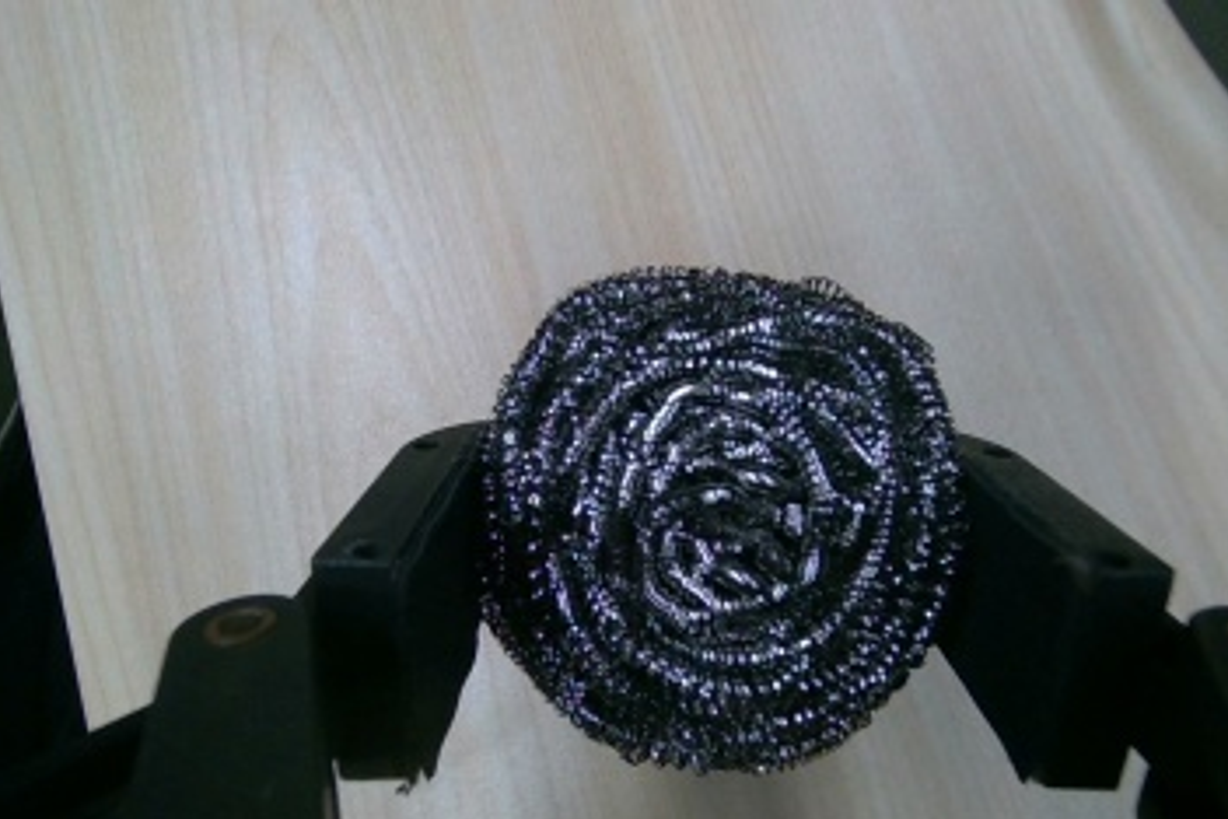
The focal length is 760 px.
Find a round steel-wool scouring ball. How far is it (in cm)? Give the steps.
Pixel: (722, 449)
Endpoints: (722, 271), (722, 768)
Size in pixels = 768 - 271 = 497 px
Actual size ≈ 4.5 cm
Distance from the camera = focal length * actual size / size in pixels = 760 * 4.5 / 497 = 6.9 cm
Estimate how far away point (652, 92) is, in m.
0.149
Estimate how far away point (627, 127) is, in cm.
14.8
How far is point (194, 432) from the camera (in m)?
0.148
